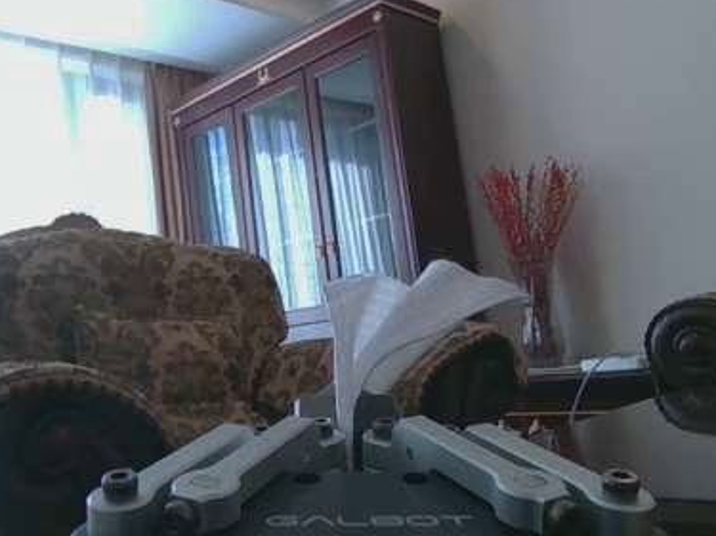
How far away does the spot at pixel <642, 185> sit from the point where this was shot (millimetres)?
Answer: 2746
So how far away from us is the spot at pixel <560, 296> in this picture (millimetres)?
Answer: 2961
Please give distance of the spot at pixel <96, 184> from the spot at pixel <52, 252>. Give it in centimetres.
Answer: 233.2
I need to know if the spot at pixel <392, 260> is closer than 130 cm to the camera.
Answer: no
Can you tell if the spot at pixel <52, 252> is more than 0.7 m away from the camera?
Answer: yes
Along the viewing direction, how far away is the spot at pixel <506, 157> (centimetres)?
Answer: 311.6
